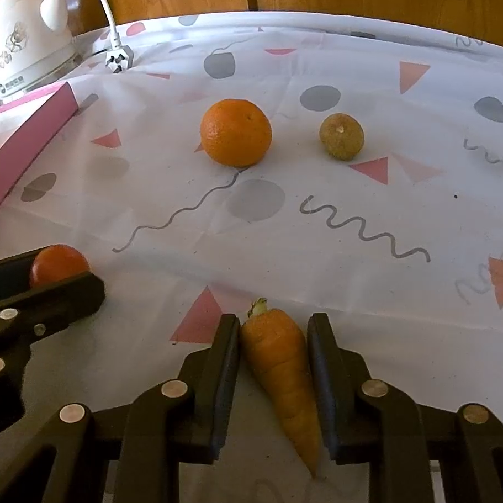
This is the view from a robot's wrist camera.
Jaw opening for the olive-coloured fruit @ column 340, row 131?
27 millimeters

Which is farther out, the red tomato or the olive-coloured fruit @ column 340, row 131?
the olive-coloured fruit

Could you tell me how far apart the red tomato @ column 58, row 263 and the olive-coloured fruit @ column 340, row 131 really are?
157 millimeters

